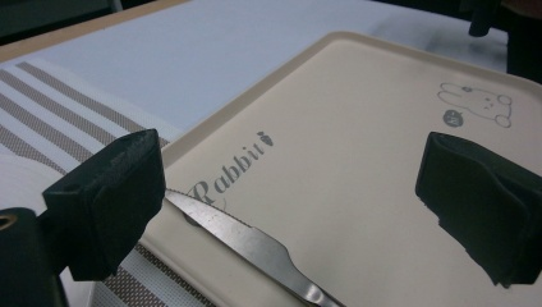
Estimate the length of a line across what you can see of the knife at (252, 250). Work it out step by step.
Physical span ≈ 1.9 cm
Edges: (246, 260), (265, 234)
Span in pixels = √((265 − 246)² + (260 − 234)²) = 32 px
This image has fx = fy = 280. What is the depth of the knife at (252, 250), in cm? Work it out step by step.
Depth = focal length × physical span ÷ span in pixels = 280 × 1.9 ÷ 32 = 16.6 cm
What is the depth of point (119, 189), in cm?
6.6
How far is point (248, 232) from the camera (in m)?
0.171
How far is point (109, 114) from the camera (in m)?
0.248
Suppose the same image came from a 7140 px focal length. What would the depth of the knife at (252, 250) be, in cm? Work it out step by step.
Depth = focal length × physical span ÷ span in pixels = 7140 × 1.9 ÷ 32 = 423.9 cm
